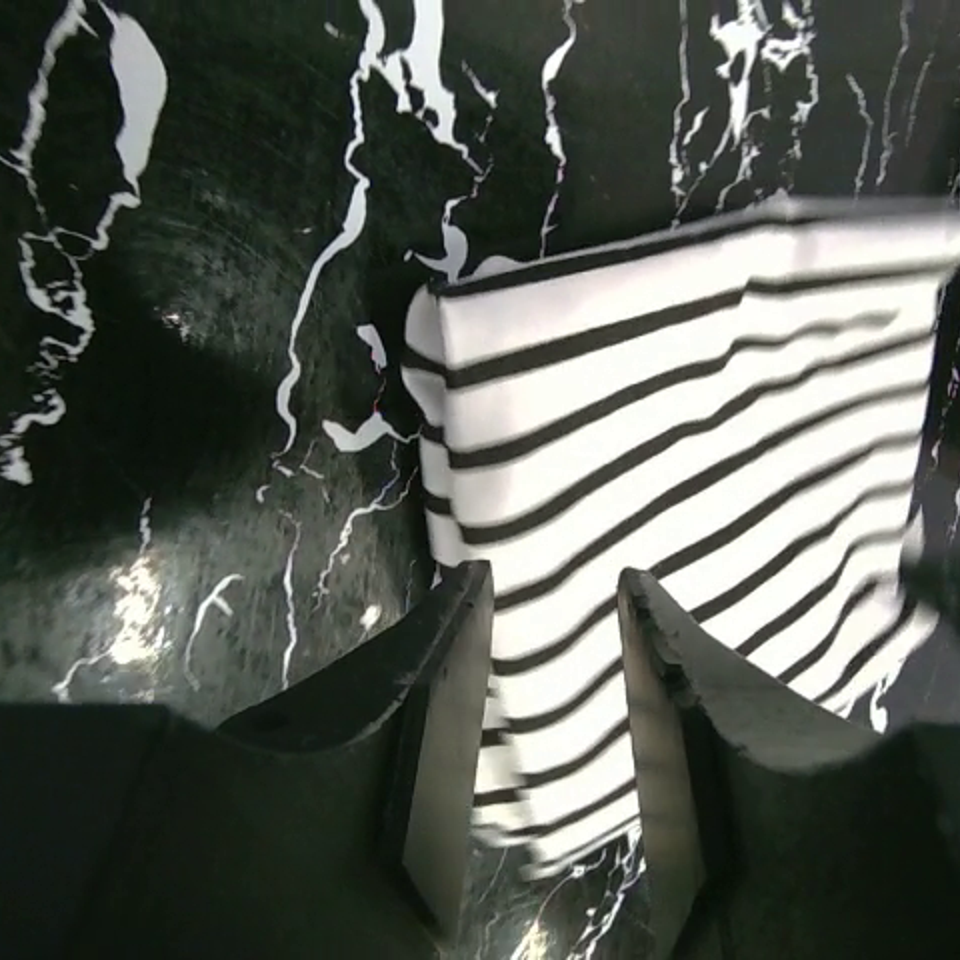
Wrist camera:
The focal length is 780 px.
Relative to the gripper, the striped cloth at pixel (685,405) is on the right.
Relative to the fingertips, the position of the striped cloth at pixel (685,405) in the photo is higher.
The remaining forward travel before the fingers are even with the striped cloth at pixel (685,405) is 8.5 centimetres.
